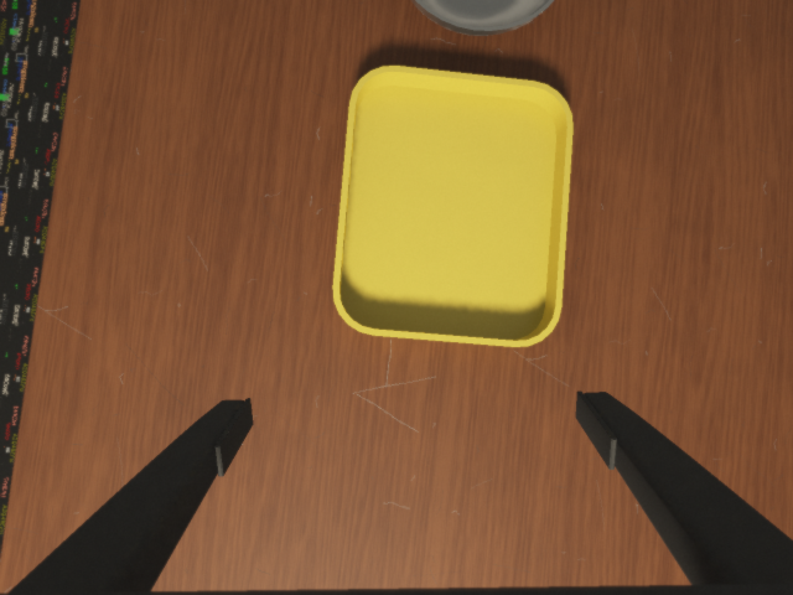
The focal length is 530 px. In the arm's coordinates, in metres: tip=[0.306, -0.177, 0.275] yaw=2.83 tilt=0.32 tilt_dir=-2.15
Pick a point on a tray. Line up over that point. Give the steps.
Tray: at (454, 207)
Where the gripper would land: (380, 354)
Offset right in the image ≈ 0.065 m
Offset up in the image ≈ 0.124 m
Image right, in the arm's axes = (cos(yaw), sin(yaw)) = (cos(2.83), sin(2.83)) = (-0.952, 0.307)
Image up, in the arm's axes = (-sin(yaw), cos(yaw)) = (-0.307, -0.952)
Move = offset right × image right + offset up × image up = 0.065 × (-0.952, 0.307) + 0.124 × (-0.307, -0.952) = (-0.100, -0.098) m
Target = tip + move = (0.306, -0.177) + (-0.100, -0.098) = (0.206, -0.275) m
Distance to move = √((-0.100)² + (-0.098)²) = 0.140 m
Lined up already (within 0.02 m)? 0.140 ≥ 0.02, so no
